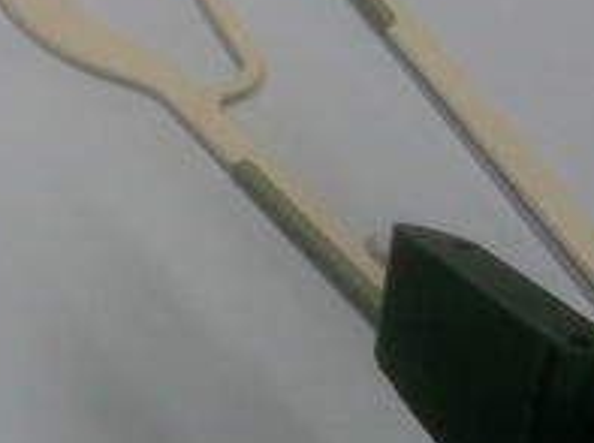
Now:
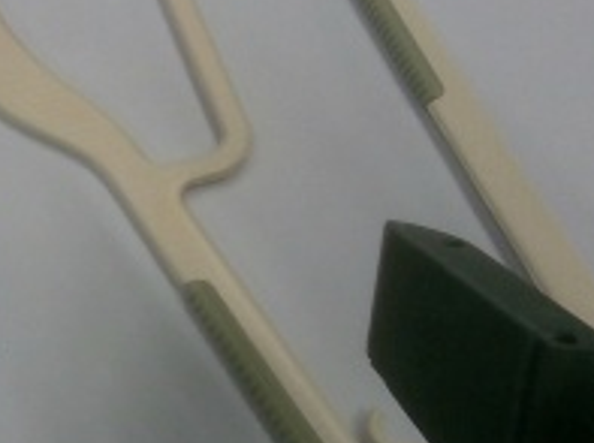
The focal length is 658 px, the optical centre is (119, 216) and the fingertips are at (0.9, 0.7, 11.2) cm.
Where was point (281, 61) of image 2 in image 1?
[276, 10]
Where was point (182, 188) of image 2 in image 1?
[220, 102]
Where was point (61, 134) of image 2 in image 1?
[125, 72]
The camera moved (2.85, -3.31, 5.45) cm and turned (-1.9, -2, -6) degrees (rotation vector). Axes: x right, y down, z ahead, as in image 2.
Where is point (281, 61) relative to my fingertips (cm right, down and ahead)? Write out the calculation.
In image 1: (276, 10)
Lens distortion: small
Without the rotation = (276, 10) rotated by (1.9, 2, 6) degrees = (325, 3)
Disparity in y = 3 - 61 = -58 px
Pixels from centre = 3 - 216 = -213 px
Depth = (focal length * move down - pixels from centre * move ahead) / disparity = (658 * (-3.31) - (-213) * 5.45) / (-58) = (-2177.98 - (-1160.85)) / (-58) = -1017.13 / (-58) = 17.5 cm
Right of the camera = (x - centre x) * depth / focal length = (281 - 119) * 17.5 / 658 = 4.3 cm
Down from the camera = (y - centre y) * depth / focal length = (61 - 216) * 17.5 / 658 = -4.1 cm
From the fingertips = (right, down, depth) - fingertips = (4.3, -4.1, 17.5) - (0.9, 0.7, 11.2) = (3.4, -4.8, 6.3) cm
Would the fingertips close on that exact spot? no
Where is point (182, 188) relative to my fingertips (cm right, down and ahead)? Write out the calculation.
In image 1: (220, 102)
Lens distortion: small
Without the rotation = (220, 102) rotated by (1.9, 2, 6) degrees = (257, 91)
Disparity in y = 91 - 188 = -97 px
Pixels from centre = 91 - 216 = -125 px
Depth = (focal length * move down - pixels from centre * move ahead) / disparity = (658 * (-3.31) - (-125) * 5.45) / (-97) = (-2177.98 - (-681.25)) / (-97) = -1496.73 / (-97) = 15.4 cm
Right of the camera = (x - centre x) * depth / focal length = (182 - 119) * 15.4 / 658 = 1.5 cm
Down from the camera = (y - centre y) * depth / focal length = (188 - 216) * 15.4 / 658 = -0.7 cm
From the fingertips = (right, down, depth) - fingertips = (1.5, -0.7, 15.4) - (0.9, 0.7, 11.2) = (0.6, -1.4, 4.2) cm
Would the fingertips close on that exact spot? no
